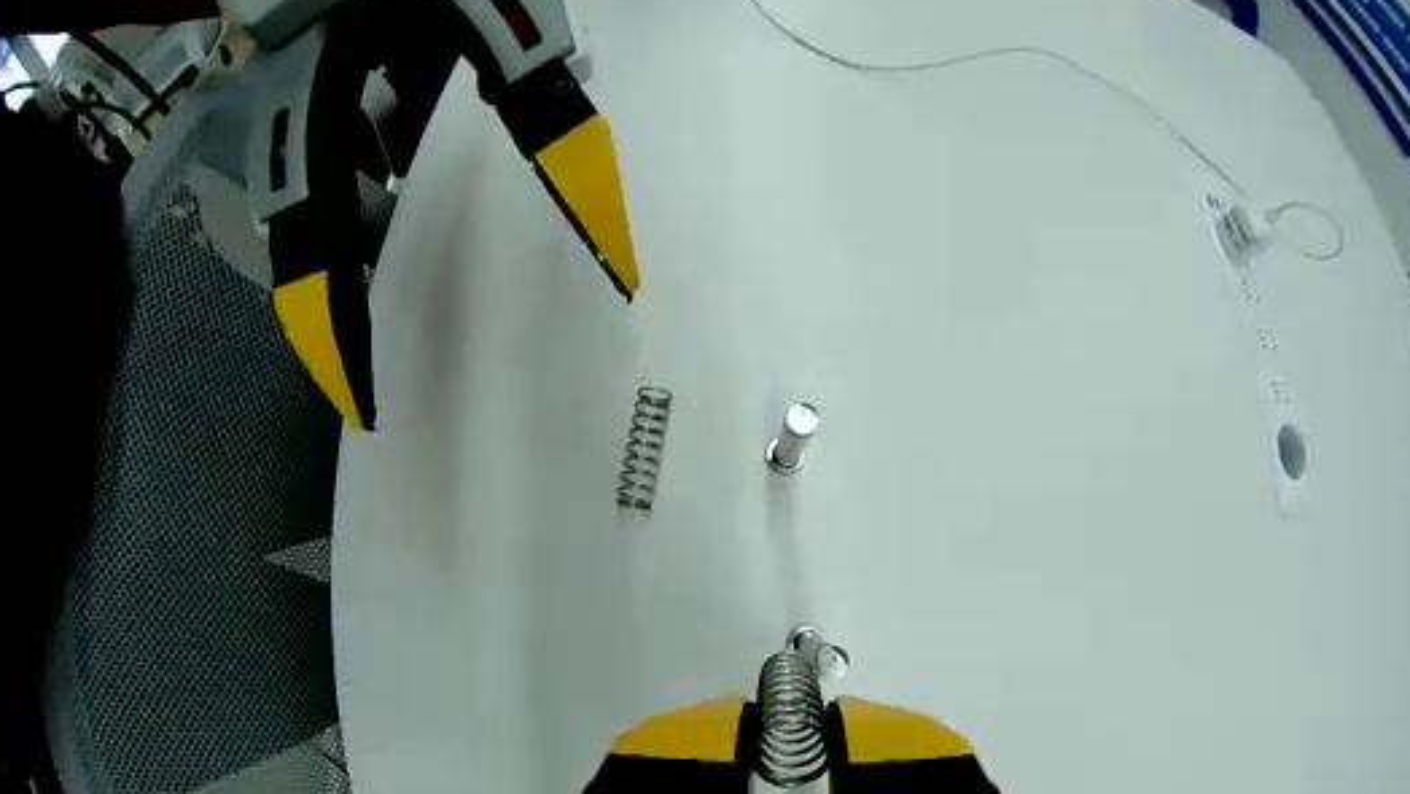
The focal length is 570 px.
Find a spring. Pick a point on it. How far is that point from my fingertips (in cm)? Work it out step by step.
Where the fingertips would meet: pixel (810, 693), depth ≈ 12.5 cm
Spring: pixel (649, 426), depth ≈ 23.9 cm
Ahead = object depth - fingertip depth = 23.9 - 12.5 = 11.4 cm
Right of the fingertips ≈ -6.6 cm
Down from the fingertips ≈ -6.5 cm
Straight-line distance = √(ahead² + right² + down²) = √(11.4² + (-6.6)² + (-6.5)²) = 14.7 cm
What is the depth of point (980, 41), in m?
0.35
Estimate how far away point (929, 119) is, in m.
0.32
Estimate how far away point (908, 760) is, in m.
0.08
